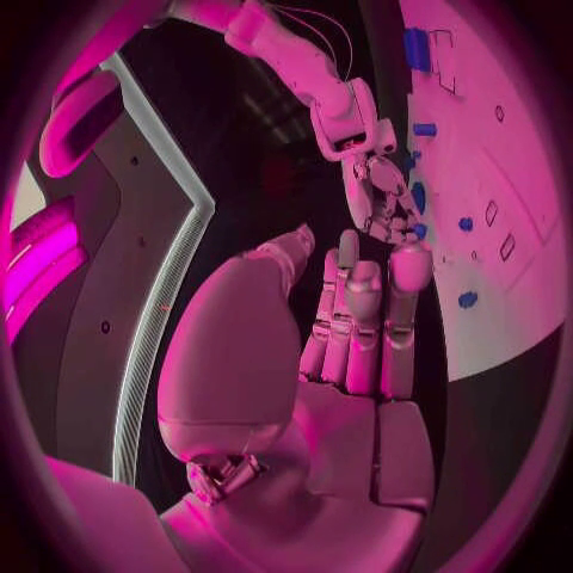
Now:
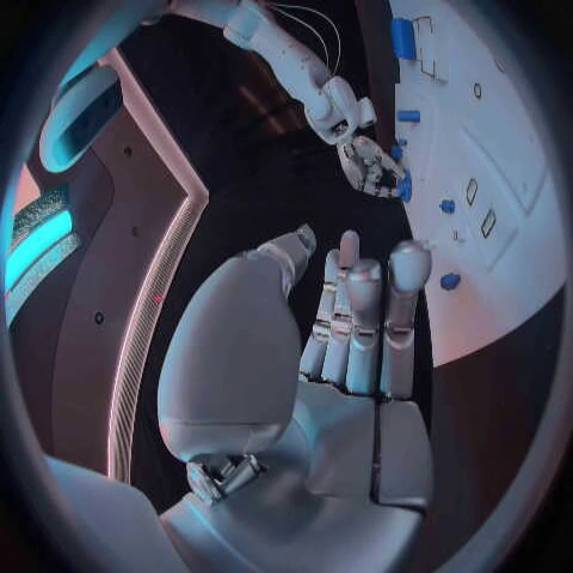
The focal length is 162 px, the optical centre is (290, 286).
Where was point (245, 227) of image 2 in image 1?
[252, 237]
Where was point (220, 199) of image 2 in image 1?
[226, 210]
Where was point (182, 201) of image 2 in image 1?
[188, 210]
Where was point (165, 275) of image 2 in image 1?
[171, 284]
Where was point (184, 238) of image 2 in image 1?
[190, 247]
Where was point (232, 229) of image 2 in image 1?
[239, 240]
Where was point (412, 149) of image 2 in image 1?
[427, 162]
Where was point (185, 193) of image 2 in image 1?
[191, 203]
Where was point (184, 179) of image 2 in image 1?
[190, 189]
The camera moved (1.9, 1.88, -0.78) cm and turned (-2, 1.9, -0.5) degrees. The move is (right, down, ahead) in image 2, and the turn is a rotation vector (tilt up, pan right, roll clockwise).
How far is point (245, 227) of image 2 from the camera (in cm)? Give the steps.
Match in image 1: (252, 237)
Lens distortion: too large to triangulate
Depth by eye ≈ 97.9 cm
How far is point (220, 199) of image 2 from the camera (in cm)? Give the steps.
Match in image 1: (226, 210)
Lens distortion: too large to triangulate
Depth by eye ≈ 136.1 cm
